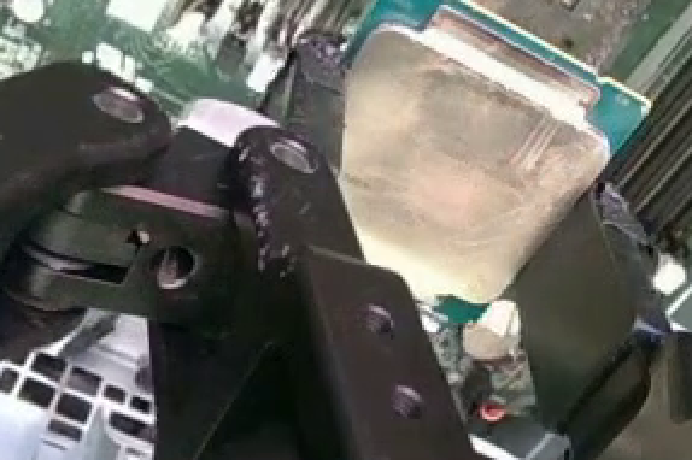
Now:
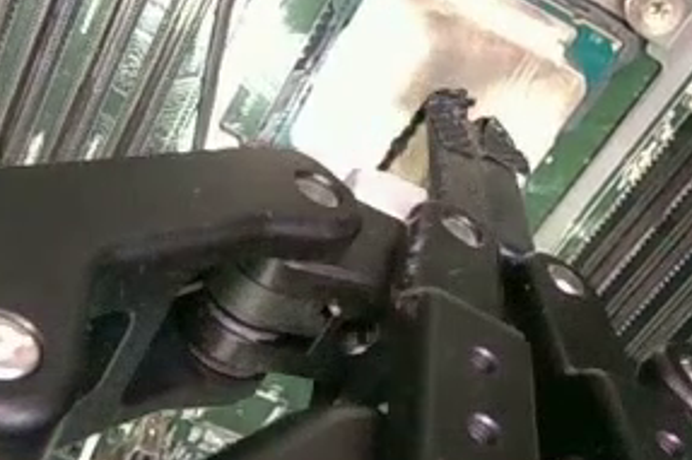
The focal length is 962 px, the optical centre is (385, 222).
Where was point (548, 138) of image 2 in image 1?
[645, 0]
